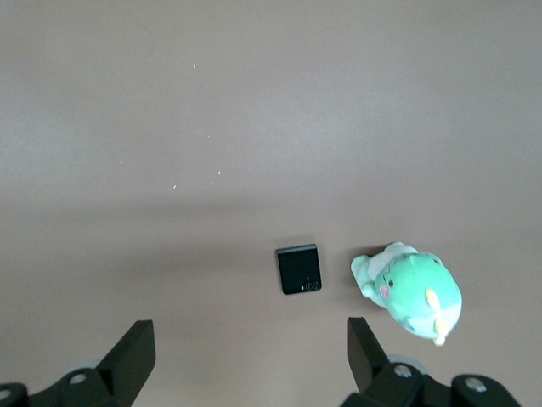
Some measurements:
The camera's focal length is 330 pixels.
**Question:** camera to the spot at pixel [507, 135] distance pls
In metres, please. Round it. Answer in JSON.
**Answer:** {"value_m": 0.56}

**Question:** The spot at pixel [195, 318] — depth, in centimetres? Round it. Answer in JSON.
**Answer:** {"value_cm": 60}

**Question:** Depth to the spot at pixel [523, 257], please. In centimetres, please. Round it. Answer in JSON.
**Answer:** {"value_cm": 59}

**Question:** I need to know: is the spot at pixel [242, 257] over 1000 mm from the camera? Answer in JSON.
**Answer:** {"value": false}

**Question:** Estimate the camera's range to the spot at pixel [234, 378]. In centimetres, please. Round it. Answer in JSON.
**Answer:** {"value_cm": 61}

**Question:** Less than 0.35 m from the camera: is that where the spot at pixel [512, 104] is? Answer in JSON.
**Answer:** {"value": false}

